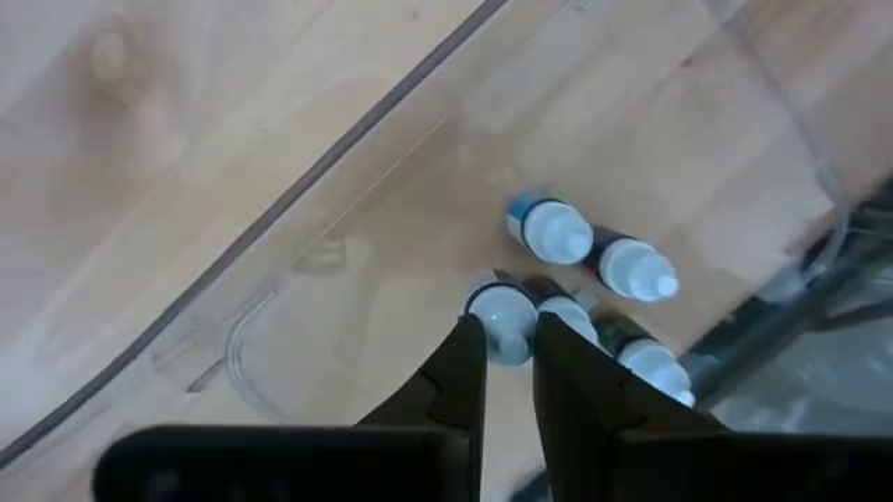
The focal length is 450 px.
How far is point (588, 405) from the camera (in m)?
0.063
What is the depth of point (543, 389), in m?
0.071
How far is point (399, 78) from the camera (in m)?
0.153
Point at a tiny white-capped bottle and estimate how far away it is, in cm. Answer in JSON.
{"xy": [550, 227], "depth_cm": 12.8}
